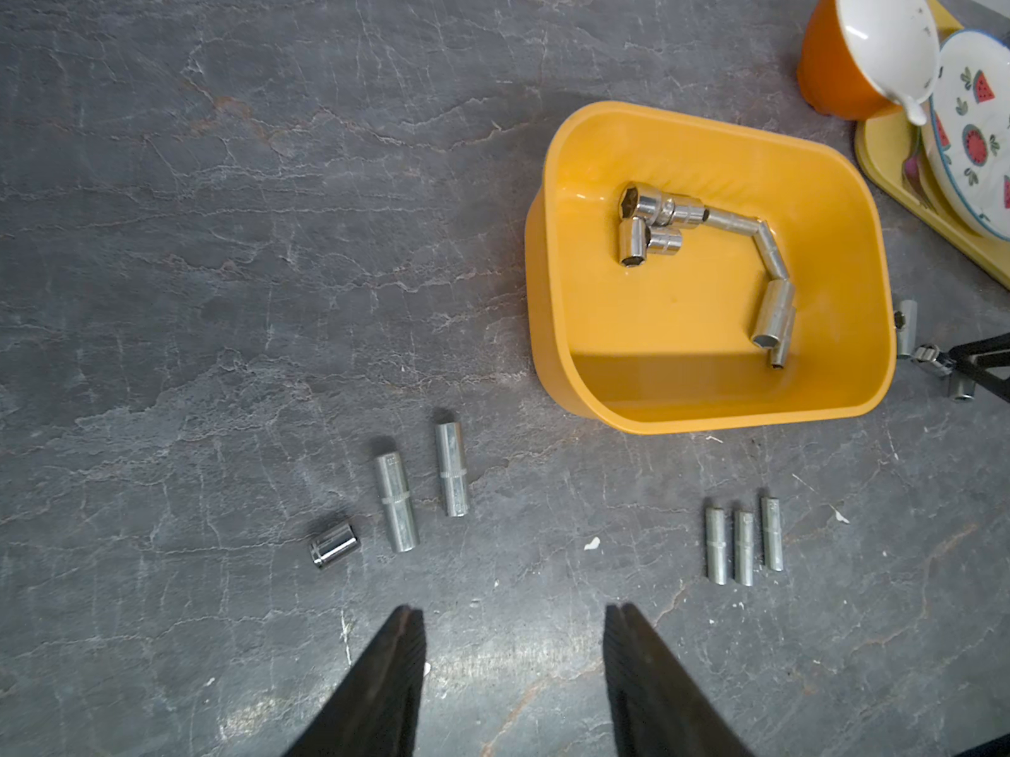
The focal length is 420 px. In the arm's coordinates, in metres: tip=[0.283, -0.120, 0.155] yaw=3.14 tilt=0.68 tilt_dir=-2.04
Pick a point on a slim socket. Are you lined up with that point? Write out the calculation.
Slim socket: pixel (716, 518)
Going straight down, the gripper lands at: (421, 514)
Offset right in the image ≈ 0.196 m
Offset up in the image ≈ -0.013 m
Image right, in the arm's axes = (cos(yaw), sin(yaw)) = (cos(3.14), sin(3.14)) = (-1.000, 0.002)
Image up, in the arm's axes = (-sin(yaw), cos(yaw)) = (-0.002, -1.000)
Move = offset right × image right + offset up × image up = 0.196 × (-1.000, 0.002) + (-0.013) × (-0.002, -1.000) = (-0.196, 0.013) m
Goal = tip + move = (0.283, -0.120) + (-0.196, 0.013) = (0.087, -0.107) m
Distance to move = √((-0.196)² + 0.013²) = 0.196 m
Lined up (within 0.02 m)? 0.196 ≥ 0.02, so no
